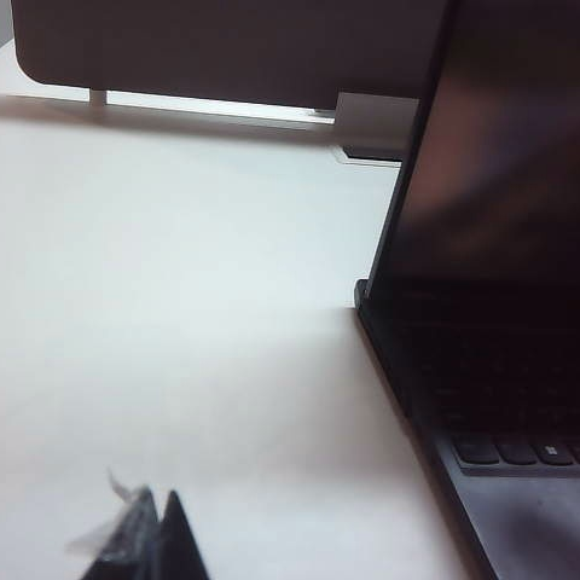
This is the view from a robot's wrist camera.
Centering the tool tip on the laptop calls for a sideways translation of 0.181 m to the right.
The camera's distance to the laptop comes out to 0.367 m.
